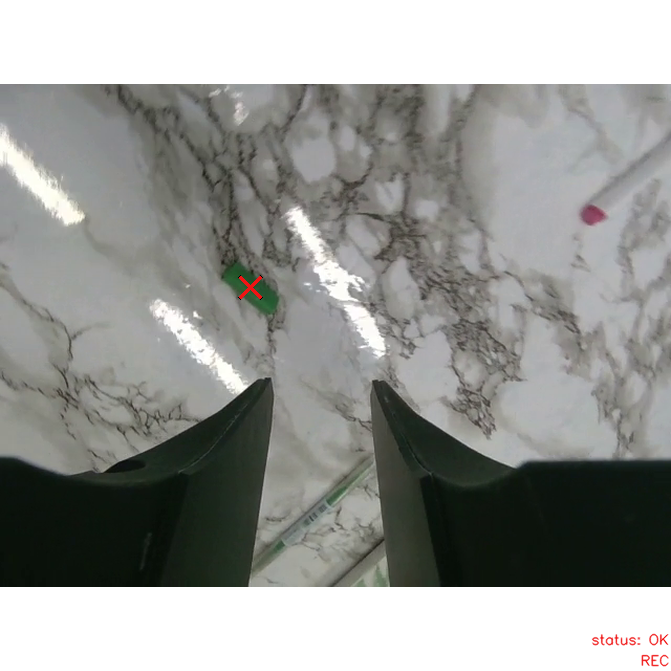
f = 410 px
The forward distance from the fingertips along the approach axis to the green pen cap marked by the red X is 2.9 inches.
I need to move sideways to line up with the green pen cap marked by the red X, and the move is 1.5 inches left.
